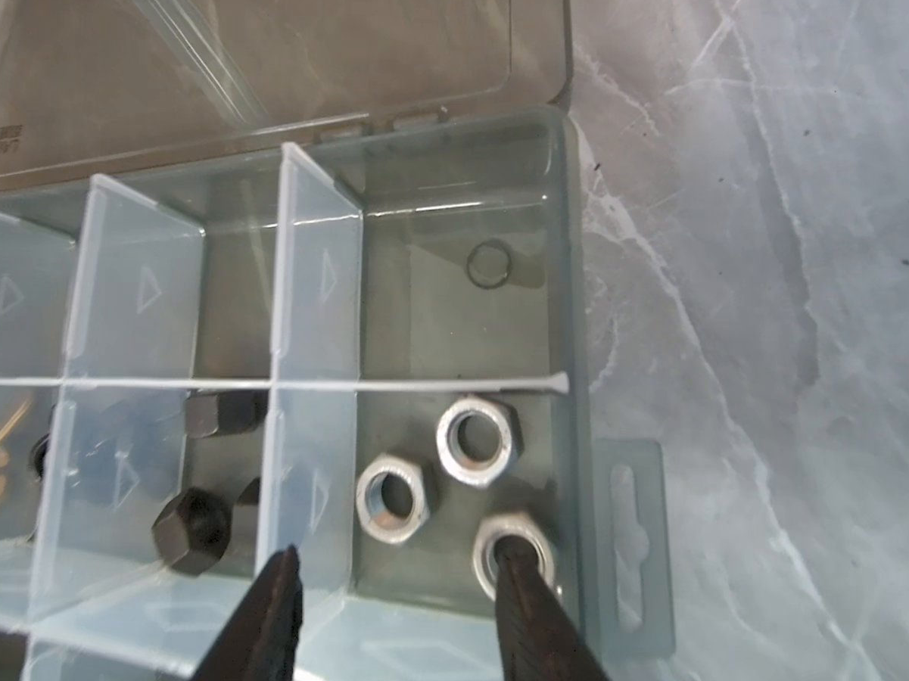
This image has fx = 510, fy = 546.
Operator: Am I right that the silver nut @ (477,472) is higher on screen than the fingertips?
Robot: Yes.
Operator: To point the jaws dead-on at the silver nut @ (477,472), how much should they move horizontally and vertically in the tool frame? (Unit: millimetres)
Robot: It's 25 millimetres right and 28 millimetres down in the gripper's frame.
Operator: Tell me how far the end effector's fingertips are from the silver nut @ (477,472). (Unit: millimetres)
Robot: Close to 63 millimetres.
